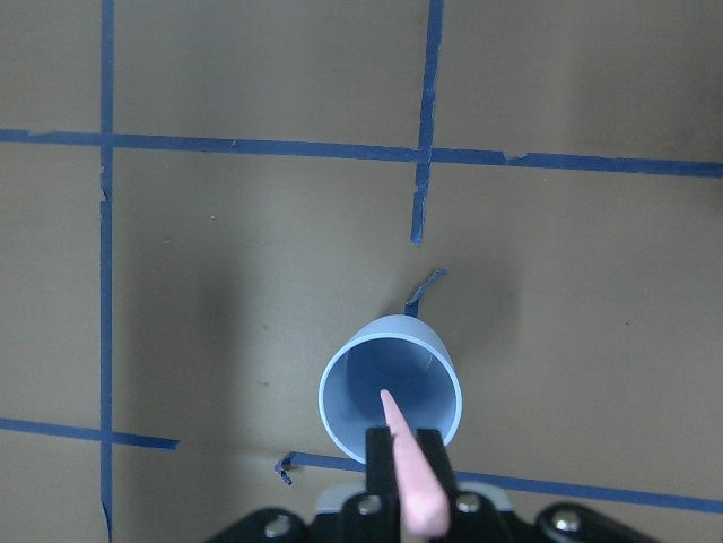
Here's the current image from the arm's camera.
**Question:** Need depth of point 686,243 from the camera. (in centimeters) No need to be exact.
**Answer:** about 36 centimetres

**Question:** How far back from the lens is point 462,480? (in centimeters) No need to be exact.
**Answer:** about 40 centimetres

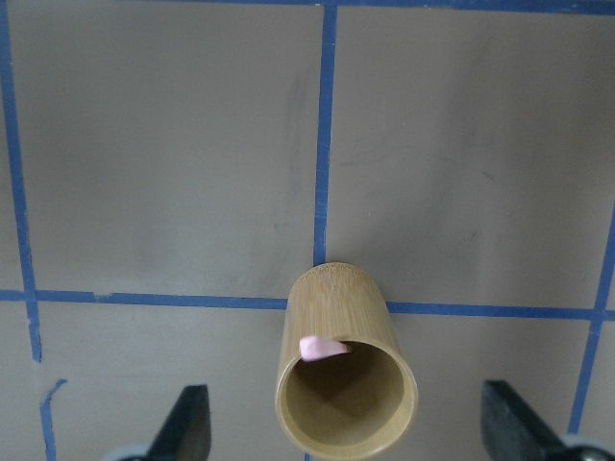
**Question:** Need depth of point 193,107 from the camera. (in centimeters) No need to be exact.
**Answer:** about 34 centimetres

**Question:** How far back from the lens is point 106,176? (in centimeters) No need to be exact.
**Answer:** about 35 centimetres

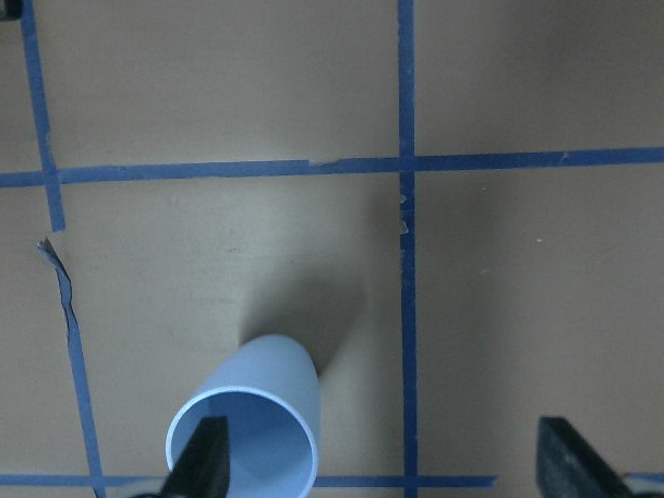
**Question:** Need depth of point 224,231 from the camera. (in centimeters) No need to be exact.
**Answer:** about 32 centimetres

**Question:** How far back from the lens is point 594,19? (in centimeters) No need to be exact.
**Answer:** about 28 centimetres

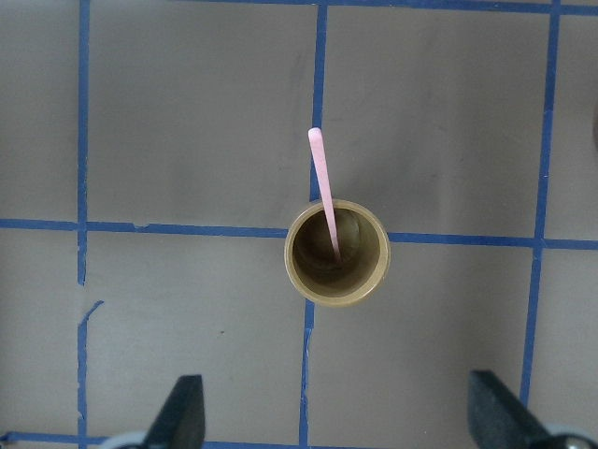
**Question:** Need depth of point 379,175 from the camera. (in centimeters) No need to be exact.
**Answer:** about 45 centimetres

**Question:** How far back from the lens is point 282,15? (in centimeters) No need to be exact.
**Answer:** about 44 centimetres

